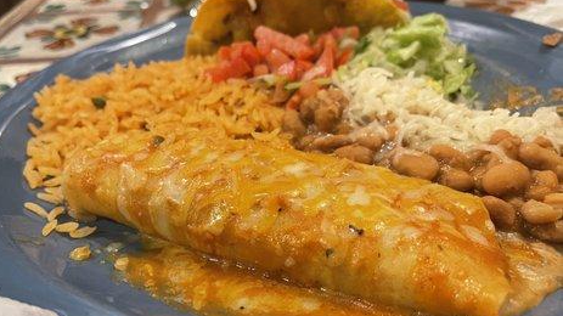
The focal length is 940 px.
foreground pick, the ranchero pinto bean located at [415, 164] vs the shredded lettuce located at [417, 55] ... ranchero pinto bean
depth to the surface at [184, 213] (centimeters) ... 33.2
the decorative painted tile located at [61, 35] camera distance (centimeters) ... 56.6
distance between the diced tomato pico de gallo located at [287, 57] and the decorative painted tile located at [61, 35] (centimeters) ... 18.3
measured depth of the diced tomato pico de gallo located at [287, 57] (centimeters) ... 44.0
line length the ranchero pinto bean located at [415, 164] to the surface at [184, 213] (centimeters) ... 9.0
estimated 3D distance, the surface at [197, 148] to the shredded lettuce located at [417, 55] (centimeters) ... 15.1
